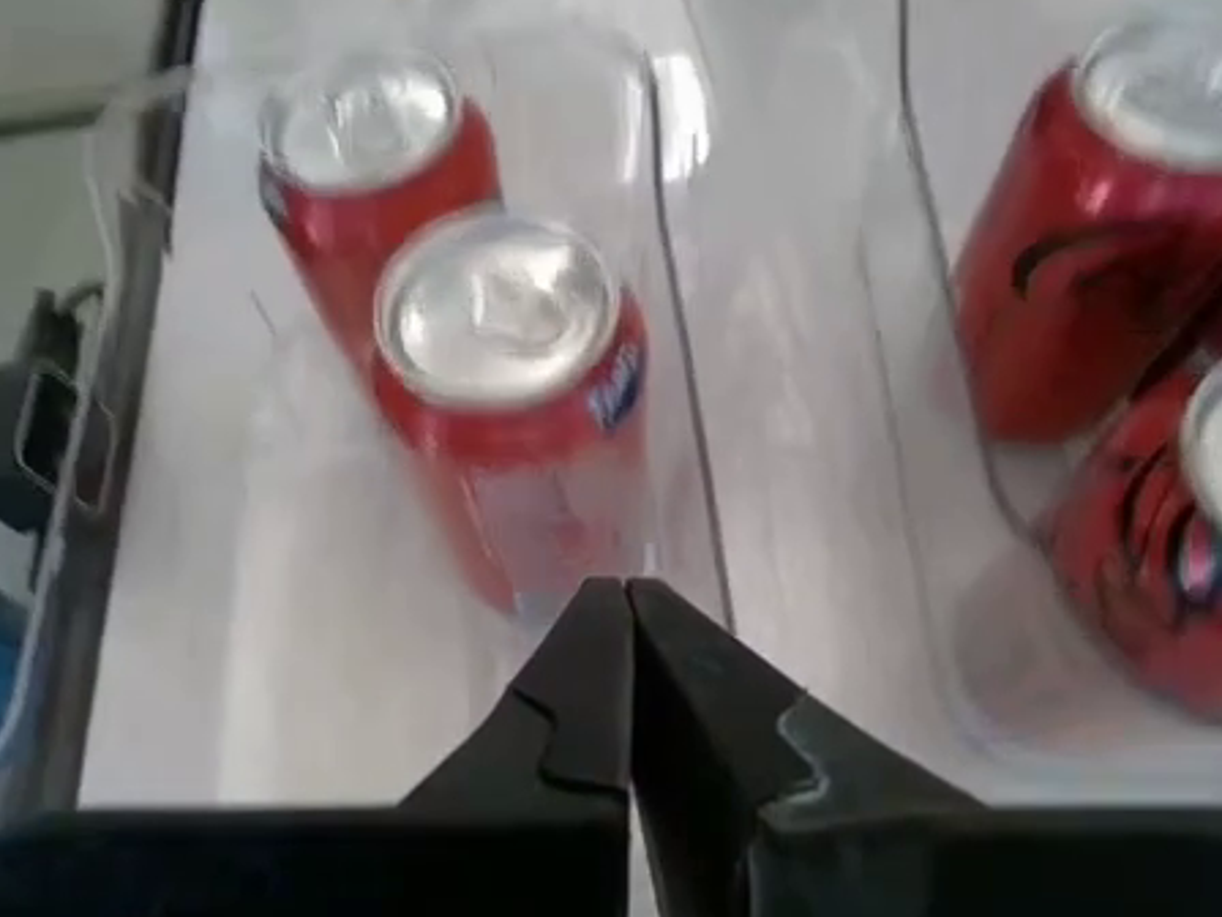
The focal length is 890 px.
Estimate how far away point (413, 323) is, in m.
0.20
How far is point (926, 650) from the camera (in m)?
0.28
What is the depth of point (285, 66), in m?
0.44
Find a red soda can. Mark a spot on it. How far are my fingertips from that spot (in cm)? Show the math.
Where the fingertips would meet: pixel (644, 624), depth ≈ 10.9 cm
Red soda can: pixel (511, 326), depth ≈ 19.6 cm
Forward = object depth - fingertip depth = 19.6 - 10.9 = 8.7 cm
Right of the fingertips ≈ -2.1 cm
Down from the fingertips ≈ -5.1 cm
Distance = √(forward² + right² + down²) = √(8.7² + (-2.1)² + (-5.1)²) = 10.3 cm
